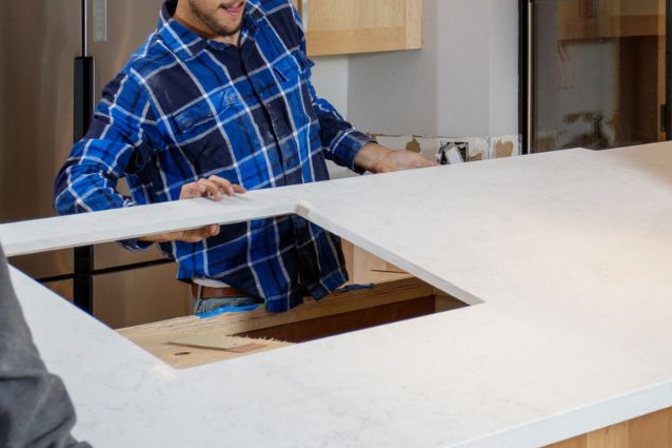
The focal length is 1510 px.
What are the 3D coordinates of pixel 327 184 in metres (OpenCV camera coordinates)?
(-0.02, -0.07, 2.75)

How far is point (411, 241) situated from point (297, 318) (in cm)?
44

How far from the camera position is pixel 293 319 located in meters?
2.87

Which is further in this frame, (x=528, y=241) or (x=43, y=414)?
(x=528, y=241)

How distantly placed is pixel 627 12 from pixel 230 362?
119 inches

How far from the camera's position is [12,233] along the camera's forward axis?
2.40 m

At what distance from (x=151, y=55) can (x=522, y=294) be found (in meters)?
0.94

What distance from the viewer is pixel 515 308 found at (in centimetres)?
231

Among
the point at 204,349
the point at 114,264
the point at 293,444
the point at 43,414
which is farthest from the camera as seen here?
the point at 114,264

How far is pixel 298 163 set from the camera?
3015mm

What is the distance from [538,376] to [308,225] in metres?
0.90

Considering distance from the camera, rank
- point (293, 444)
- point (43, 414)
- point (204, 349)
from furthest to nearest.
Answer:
point (204, 349)
point (293, 444)
point (43, 414)

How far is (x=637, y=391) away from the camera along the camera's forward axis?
209 centimetres

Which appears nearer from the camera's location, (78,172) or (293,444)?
(293,444)

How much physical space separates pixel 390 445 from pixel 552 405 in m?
0.28

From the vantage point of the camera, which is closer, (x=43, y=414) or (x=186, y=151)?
(x=43, y=414)

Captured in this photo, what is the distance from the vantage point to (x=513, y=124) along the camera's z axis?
16.5ft

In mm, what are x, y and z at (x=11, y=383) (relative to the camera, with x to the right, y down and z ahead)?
(-312, 154, 1503)

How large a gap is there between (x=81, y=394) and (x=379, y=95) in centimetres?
357

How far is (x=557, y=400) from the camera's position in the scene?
202 cm

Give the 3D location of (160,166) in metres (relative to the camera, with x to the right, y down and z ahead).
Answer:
(-0.33, -0.11, 2.95)

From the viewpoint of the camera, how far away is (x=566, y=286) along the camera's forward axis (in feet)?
7.94

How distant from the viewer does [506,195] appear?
2844 millimetres
